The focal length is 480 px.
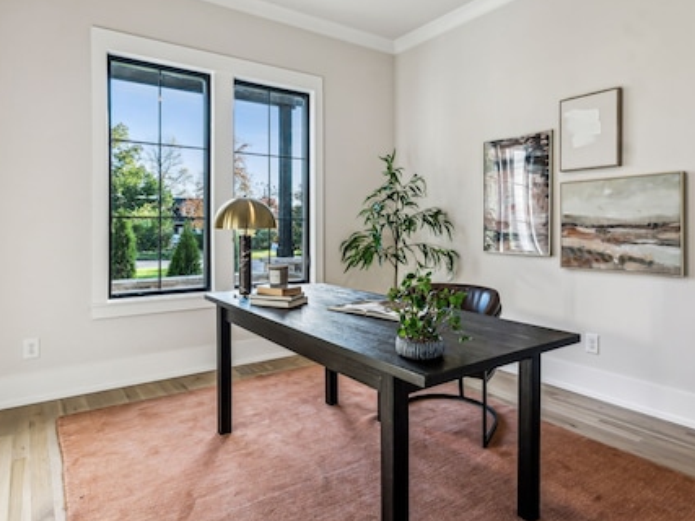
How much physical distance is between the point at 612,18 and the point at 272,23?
2.53 m

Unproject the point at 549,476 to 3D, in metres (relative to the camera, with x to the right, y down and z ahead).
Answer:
(0.89, 0.94, 2.15)

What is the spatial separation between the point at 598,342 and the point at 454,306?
1.97 metres

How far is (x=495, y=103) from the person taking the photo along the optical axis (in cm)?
361

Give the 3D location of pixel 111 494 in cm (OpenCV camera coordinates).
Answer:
(-97, 96, 211)

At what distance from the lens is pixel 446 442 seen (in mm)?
2505

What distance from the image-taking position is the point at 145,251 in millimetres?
3557

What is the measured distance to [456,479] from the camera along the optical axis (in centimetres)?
215

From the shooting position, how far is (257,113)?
3989 millimetres

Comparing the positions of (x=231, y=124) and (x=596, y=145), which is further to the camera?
(x=231, y=124)

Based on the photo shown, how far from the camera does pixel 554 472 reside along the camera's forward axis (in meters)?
2.18

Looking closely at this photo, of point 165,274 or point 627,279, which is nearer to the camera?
point 627,279

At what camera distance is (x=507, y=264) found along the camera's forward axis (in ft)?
11.8

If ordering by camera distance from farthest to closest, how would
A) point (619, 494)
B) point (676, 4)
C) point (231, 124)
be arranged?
point (231, 124)
point (676, 4)
point (619, 494)

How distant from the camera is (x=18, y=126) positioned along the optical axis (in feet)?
9.88

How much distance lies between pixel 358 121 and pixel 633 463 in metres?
3.35

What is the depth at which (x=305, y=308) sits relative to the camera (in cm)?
229

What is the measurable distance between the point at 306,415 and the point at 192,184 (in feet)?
6.34

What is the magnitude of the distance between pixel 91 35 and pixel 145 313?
6.26 feet

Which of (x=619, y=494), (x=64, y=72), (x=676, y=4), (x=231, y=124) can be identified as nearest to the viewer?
(x=619, y=494)

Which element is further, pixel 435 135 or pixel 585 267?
pixel 435 135

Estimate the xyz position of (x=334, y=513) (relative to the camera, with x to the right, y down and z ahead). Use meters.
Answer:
(-0.05, 0.97, 1.94)

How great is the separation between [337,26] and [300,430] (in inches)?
132
